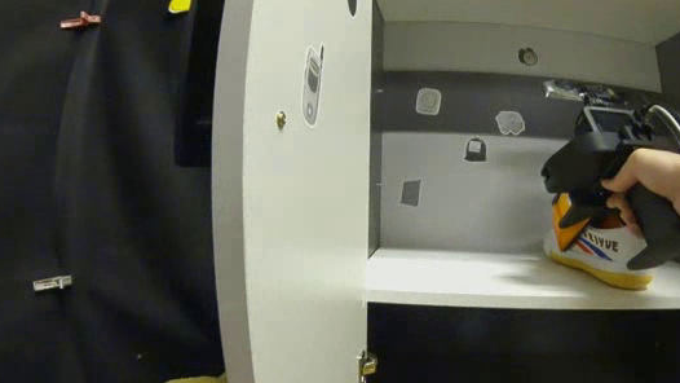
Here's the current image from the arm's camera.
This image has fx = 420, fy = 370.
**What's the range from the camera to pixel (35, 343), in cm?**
Approx. 68.4cm

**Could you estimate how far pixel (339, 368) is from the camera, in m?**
Approx. 0.288m

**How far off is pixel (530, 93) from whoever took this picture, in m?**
Approx. 0.602m

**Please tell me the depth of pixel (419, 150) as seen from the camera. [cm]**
Approx. 63.8cm

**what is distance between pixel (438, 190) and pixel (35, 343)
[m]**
Approx. 0.923m

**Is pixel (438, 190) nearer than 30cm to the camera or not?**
Nope

